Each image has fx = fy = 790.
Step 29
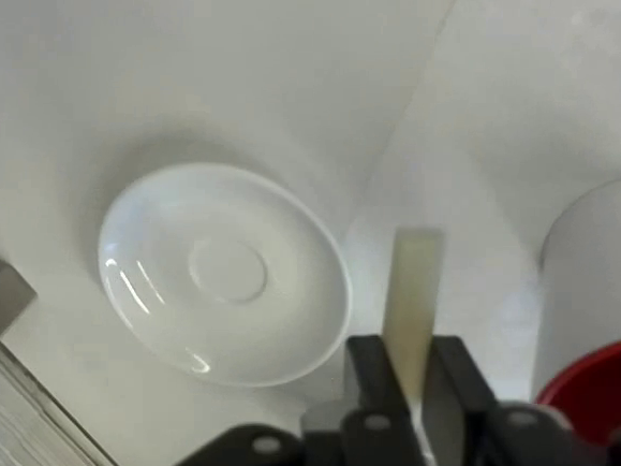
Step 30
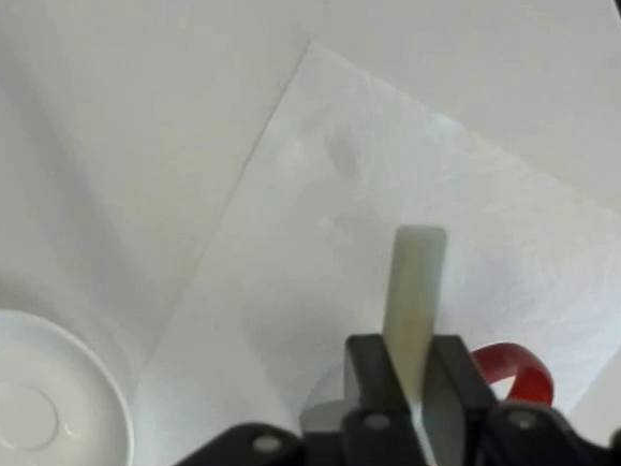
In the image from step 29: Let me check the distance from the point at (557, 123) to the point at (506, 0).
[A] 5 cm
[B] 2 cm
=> A
